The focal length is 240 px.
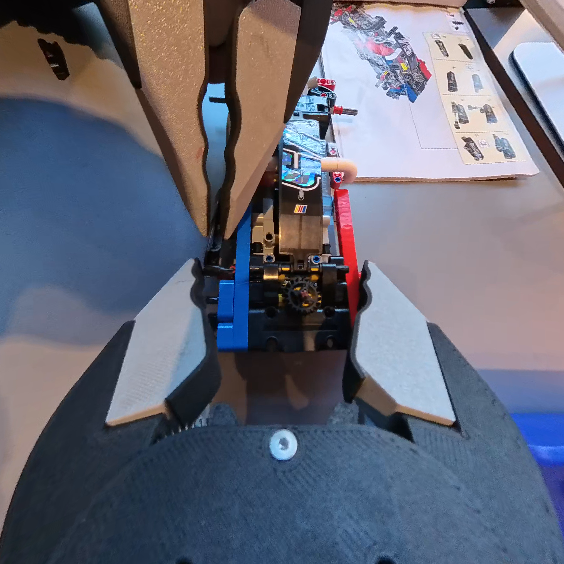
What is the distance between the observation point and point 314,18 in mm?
100

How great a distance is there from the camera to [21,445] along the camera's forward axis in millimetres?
140

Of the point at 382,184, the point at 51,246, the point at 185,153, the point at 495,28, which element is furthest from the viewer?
the point at 495,28

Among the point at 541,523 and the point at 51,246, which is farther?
the point at 51,246

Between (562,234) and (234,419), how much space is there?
32.5 centimetres

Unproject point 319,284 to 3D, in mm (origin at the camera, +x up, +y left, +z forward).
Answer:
(-1, -21, 135)

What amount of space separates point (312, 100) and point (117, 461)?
0.710 ft

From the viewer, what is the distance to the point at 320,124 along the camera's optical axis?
175 millimetres

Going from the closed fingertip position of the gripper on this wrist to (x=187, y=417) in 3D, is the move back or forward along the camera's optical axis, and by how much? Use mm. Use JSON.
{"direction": "back", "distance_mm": 87}

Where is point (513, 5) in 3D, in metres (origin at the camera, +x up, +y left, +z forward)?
(0.372, -0.310, 0.318)

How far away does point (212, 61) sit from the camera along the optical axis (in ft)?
0.427

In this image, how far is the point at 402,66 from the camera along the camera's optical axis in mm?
260

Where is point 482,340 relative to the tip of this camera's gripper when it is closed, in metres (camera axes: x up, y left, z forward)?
(-0.059, -0.156, 0.031)

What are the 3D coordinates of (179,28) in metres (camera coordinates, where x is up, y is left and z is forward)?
(0.093, 0.037, 0.086)

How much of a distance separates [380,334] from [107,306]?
179 millimetres

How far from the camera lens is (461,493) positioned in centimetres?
4.3

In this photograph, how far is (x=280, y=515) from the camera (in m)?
0.041

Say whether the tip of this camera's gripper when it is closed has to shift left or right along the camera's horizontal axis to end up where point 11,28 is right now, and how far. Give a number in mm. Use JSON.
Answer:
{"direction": "left", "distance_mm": 263}

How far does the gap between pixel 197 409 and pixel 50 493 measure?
0.031m

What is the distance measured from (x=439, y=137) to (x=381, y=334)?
0.256 metres

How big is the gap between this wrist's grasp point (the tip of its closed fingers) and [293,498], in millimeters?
122

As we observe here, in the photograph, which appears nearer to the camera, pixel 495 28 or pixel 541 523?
pixel 541 523

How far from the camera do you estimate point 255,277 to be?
0.443 ft

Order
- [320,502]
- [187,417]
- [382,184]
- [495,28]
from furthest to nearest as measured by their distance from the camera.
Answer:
[495,28] → [382,184] → [187,417] → [320,502]

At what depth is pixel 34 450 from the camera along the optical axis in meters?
0.052

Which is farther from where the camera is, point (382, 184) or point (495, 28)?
point (495, 28)

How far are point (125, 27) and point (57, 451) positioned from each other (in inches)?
5.04
